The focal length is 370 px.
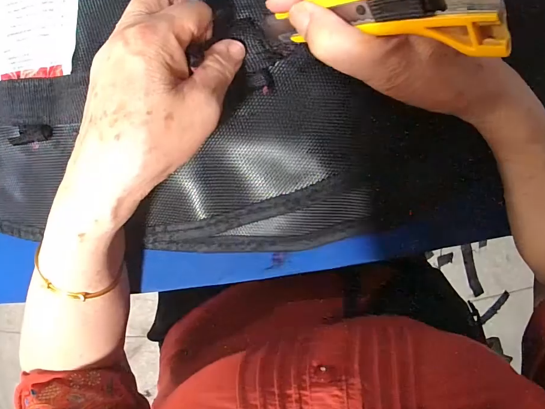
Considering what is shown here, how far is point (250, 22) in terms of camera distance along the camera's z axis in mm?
222

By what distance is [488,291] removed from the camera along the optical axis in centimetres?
105.8

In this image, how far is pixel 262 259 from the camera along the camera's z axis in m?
0.273

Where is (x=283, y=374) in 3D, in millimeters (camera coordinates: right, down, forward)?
(8, 100, 201)

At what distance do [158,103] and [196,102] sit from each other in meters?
0.020

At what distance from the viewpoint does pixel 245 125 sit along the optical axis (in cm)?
24.2

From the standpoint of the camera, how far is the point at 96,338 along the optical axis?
0.801ft

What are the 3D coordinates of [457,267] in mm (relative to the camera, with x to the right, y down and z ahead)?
(591, 189, 1049)

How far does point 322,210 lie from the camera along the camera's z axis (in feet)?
0.877

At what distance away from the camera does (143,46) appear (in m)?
0.159

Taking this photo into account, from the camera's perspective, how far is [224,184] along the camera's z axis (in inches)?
9.94

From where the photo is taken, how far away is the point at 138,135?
16.4 centimetres

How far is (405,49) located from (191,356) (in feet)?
1.044

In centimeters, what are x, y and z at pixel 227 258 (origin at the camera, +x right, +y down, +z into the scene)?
(-3.4, 4.1, 27.4)
